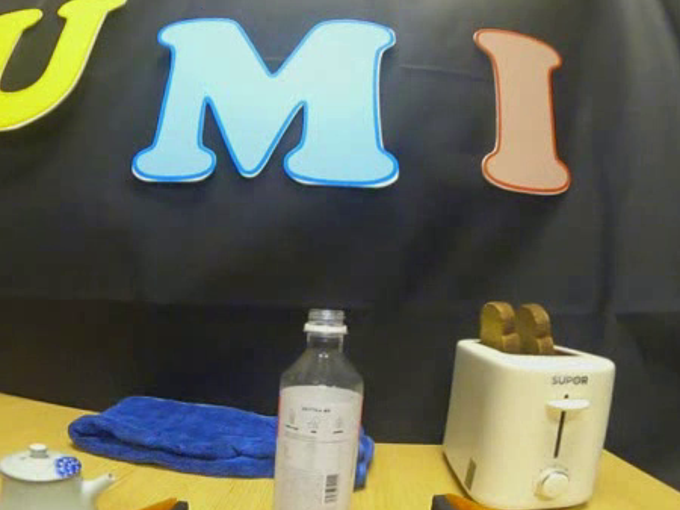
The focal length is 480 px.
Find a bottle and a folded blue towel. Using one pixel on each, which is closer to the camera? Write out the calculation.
Bottle: at (318, 439), depth ~ 30.9 cm
Folded blue towel: at (189, 432), depth ~ 48.8 cm
Compare the depths: 30.9 < 48.8
Closer to the camera: bottle
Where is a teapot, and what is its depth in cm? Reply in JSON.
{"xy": [38, 495], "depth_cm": 24.9}
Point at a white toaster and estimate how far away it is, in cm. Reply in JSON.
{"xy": [529, 424], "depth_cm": 35.4}
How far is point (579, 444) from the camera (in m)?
0.345
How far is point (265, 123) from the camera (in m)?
0.594
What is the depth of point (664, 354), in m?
0.576
